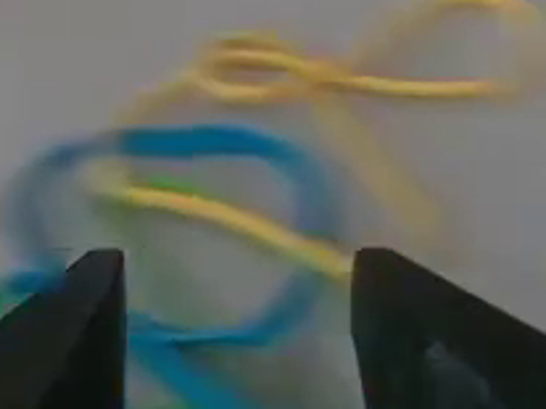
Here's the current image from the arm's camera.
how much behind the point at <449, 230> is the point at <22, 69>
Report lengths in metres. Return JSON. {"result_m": 0.030}
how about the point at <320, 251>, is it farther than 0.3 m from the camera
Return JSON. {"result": false}
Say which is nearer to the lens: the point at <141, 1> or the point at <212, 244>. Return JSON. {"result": "point at <212, 244>"}
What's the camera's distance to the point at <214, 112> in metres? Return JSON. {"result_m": 0.183}
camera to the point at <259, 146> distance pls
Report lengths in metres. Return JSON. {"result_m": 0.178}
